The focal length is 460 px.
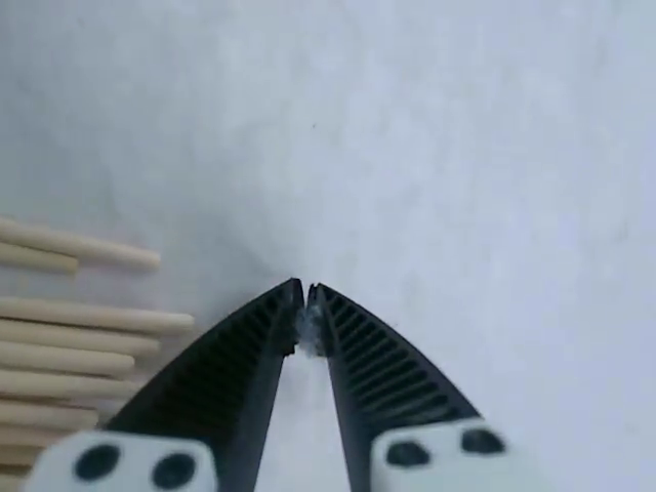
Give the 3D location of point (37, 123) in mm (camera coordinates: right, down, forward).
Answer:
(-84, -34, 139)

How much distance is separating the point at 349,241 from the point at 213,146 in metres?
0.055

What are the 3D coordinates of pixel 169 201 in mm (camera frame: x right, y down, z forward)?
(-48, -12, 147)

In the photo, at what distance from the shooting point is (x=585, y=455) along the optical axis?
0.195 meters

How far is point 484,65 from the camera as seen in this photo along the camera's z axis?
0.549ft

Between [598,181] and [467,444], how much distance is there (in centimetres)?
14.1

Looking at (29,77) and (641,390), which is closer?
(29,77)

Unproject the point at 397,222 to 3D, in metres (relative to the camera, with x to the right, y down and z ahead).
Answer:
(0.027, -0.006, 0.166)

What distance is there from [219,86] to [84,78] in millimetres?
40

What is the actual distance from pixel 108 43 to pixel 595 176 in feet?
0.583

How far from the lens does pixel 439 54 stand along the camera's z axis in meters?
0.164

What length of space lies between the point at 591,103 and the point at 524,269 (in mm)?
68

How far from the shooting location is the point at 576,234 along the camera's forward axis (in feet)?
0.589

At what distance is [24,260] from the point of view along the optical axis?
0.136 m

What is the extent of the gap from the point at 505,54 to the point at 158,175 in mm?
129

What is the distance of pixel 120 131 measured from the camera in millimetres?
144

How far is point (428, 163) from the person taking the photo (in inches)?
6.55

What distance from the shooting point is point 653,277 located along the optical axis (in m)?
0.191

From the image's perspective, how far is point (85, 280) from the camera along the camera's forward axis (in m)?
0.142
